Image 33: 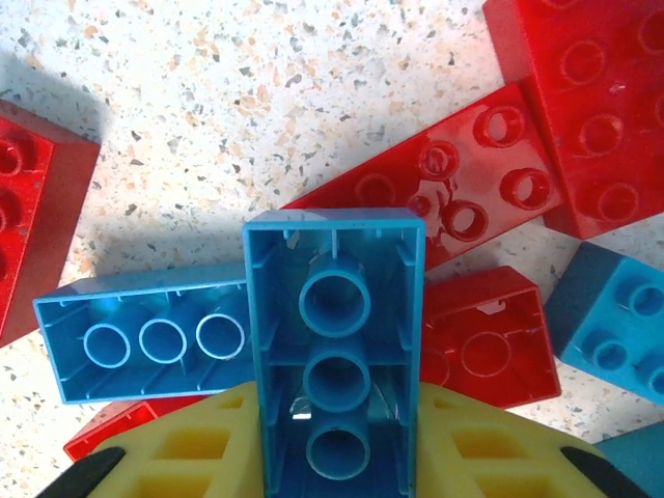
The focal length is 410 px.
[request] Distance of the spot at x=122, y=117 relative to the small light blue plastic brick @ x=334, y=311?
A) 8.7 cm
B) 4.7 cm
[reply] A) 8.7 cm
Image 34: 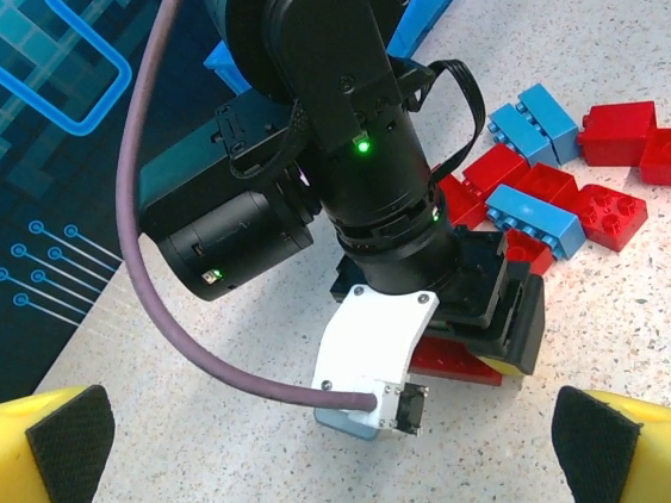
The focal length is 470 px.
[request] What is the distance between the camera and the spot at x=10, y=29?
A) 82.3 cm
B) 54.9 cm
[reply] B) 54.9 cm
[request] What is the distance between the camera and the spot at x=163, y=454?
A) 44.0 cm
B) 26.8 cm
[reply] A) 44.0 cm
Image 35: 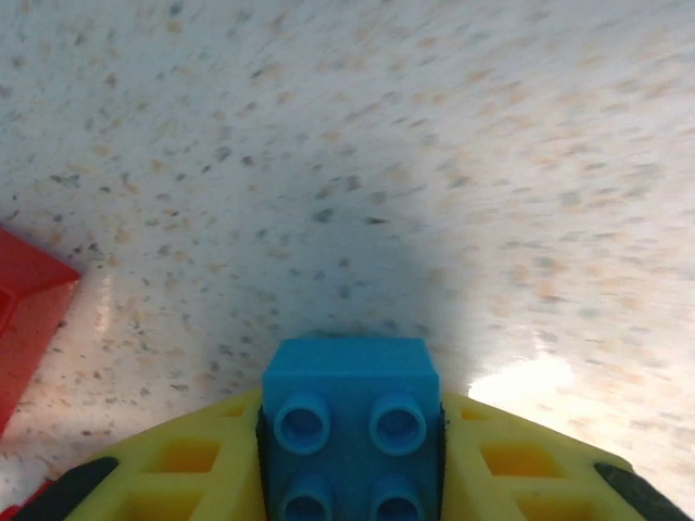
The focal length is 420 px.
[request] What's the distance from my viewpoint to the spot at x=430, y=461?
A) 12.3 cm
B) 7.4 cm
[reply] B) 7.4 cm
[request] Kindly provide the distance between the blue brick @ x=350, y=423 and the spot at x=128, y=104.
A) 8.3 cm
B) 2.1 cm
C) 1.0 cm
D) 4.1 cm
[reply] A) 8.3 cm
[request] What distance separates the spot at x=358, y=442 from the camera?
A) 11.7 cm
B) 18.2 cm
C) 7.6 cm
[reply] C) 7.6 cm
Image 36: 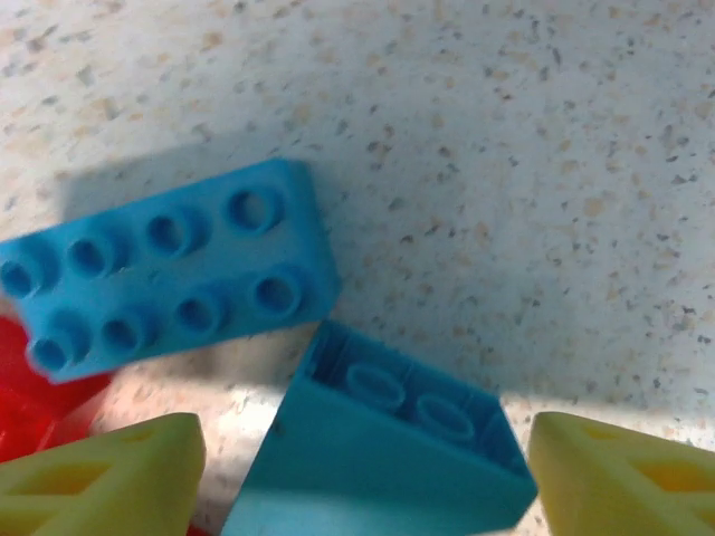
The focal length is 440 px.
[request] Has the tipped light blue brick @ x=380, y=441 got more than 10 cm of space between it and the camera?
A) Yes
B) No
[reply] B) No
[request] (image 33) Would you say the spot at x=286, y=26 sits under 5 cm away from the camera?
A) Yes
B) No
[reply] B) No
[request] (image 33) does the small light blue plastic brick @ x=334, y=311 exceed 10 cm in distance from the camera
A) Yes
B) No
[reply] B) No
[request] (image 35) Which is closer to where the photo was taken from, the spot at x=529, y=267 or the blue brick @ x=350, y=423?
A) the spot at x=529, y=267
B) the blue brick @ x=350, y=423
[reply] B) the blue brick @ x=350, y=423
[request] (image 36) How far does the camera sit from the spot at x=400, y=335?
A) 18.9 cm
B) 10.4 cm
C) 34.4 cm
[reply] B) 10.4 cm
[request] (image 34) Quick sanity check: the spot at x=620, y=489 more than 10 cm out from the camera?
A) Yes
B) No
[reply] B) No
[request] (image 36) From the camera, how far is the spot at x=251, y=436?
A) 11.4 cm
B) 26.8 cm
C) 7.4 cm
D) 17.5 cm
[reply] A) 11.4 cm
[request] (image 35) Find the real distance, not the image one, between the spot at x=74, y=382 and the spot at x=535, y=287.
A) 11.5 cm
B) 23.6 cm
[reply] A) 11.5 cm
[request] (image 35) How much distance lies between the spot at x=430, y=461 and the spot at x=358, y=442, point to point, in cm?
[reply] 1.3 cm.
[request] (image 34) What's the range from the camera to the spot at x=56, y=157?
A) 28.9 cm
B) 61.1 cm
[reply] B) 61.1 cm
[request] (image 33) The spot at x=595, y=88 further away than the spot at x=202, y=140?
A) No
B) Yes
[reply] A) No
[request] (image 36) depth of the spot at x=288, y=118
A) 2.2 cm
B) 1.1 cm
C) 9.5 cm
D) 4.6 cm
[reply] C) 9.5 cm
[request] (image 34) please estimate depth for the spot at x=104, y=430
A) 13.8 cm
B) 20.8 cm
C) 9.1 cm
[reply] C) 9.1 cm
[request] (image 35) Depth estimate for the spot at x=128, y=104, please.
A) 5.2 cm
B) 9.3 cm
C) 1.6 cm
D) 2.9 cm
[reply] B) 9.3 cm
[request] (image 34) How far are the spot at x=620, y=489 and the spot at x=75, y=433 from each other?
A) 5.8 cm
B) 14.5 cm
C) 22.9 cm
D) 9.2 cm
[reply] D) 9.2 cm
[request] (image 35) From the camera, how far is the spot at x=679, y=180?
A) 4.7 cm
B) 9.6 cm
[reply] B) 9.6 cm
